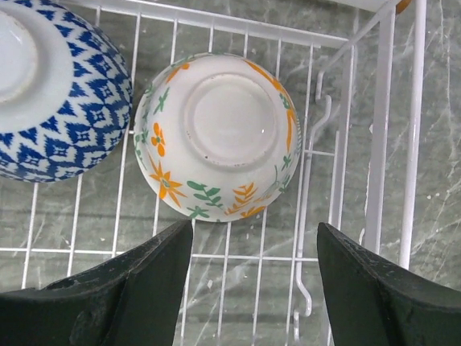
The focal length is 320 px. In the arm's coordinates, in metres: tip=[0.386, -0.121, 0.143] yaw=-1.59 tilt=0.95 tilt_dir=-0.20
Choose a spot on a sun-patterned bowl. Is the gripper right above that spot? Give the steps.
Sun-patterned bowl: at (219, 135)
Where the gripper would land: (236, 223)
Gap right in the picture ≈ -0.017 m
Gap up in the picture ≈ 0.050 m
Picture right, in the arm's axes = (cos(yaw), sin(yaw)) = (cos(-1.59), sin(-1.59)) = (-0.019, -1.000)
Picture up, in the arm's axes = (-sin(yaw), cos(yaw)) = (1.000, -0.019)
Move = gap right · picture right + gap up · picture up = -0.017 · (-0.019, -1.000) + 0.050 · (1.000, -0.019) = (0.050, 0.016) m
Goal = tip + move = (0.386, -0.121) + (0.050, 0.016) = (0.436, -0.105) m
Distance to move = √(0.050² + 0.016²) = 0.052 m
Lined up (within 0.02 m)? 0.052 ≥ 0.02, so no
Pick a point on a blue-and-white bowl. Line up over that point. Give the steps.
Blue-and-white bowl: at (67, 87)
Where the gripper would land: (236, 223)
Gap right in the picture ≈ -0.095 m
Gap up in the picture ≈ 0.073 m
Picture right, in the arm's axes = (cos(yaw), sin(yaw)) = (cos(-1.59), sin(-1.59)) = (-0.019, -1.000)
Picture up, in the arm's axes = (-sin(yaw), cos(yaw)) = (1.000, -0.019)
Move = gap right · picture right + gap up · picture up = -0.095 · (-0.019, -1.000) + 0.073 · (1.000, -0.019) = (0.075, 0.094) m
Goal = tip + move = (0.386, -0.121) + (0.075, 0.094) = (0.461, -0.027) m
Distance to move = √(0.075² + 0.094²) = 0.120 m
Lined up to begin with (within 0.02 m)? 0.120 ≥ 0.02, so no
